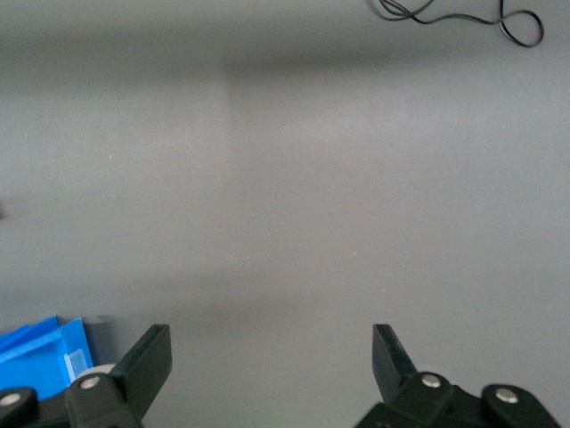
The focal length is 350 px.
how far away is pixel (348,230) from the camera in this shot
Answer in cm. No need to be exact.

60 centimetres

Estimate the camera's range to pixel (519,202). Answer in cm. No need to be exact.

59 centimetres

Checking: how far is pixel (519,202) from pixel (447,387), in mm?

608 millimetres

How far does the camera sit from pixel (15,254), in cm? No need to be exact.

62 centimetres

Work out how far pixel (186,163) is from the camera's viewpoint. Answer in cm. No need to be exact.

59 centimetres

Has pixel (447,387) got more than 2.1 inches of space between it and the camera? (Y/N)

Y

